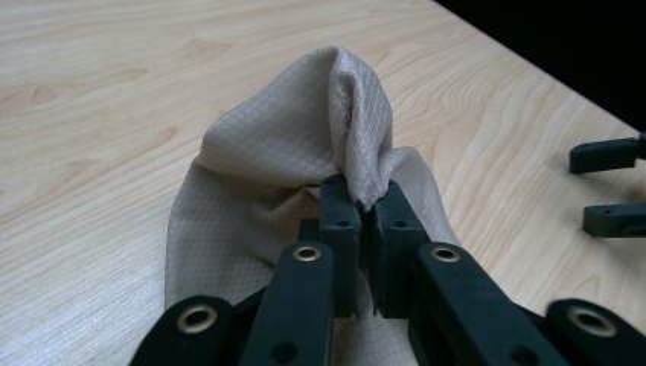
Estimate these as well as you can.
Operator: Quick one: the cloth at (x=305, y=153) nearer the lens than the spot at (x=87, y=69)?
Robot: Yes
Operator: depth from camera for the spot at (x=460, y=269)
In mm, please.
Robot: ~67 millimetres
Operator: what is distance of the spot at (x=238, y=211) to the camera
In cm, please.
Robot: ~14.8 centimetres
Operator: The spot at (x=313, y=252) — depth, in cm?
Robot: ~7.4 centimetres
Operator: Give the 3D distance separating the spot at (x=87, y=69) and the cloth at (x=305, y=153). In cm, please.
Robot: ~17.6 centimetres
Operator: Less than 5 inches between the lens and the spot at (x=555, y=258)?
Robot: No
